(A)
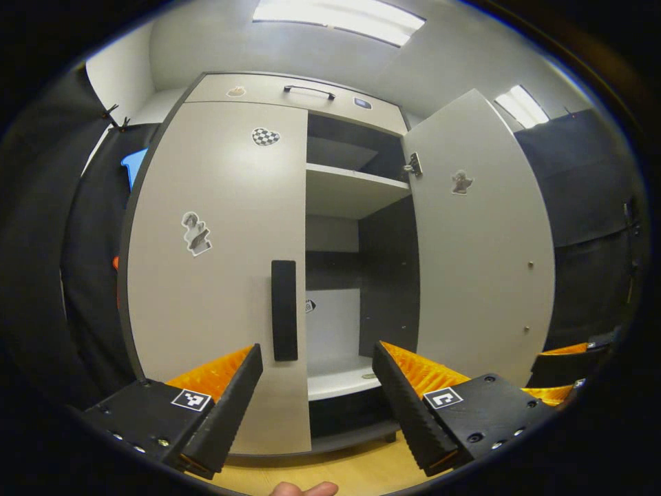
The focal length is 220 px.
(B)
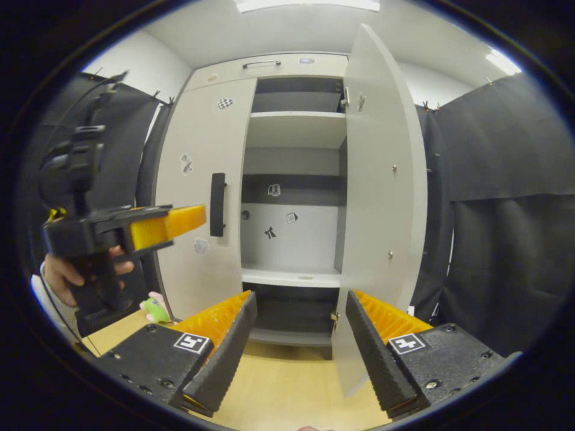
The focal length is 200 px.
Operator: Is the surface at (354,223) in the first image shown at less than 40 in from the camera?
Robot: yes
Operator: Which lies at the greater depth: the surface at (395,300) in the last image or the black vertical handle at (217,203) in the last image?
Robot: the black vertical handle at (217,203) in the last image
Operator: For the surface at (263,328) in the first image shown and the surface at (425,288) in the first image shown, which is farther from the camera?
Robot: the surface at (425,288) in the first image shown
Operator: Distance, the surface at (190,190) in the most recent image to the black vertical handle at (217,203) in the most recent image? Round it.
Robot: around 4 in
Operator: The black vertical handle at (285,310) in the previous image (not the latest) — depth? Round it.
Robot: around 9 in
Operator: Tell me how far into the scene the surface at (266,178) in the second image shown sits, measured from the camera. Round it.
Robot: around 25 in
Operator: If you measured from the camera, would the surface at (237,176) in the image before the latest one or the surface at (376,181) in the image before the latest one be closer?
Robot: the surface at (237,176) in the image before the latest one
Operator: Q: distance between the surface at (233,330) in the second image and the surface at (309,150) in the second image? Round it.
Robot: around 24 in
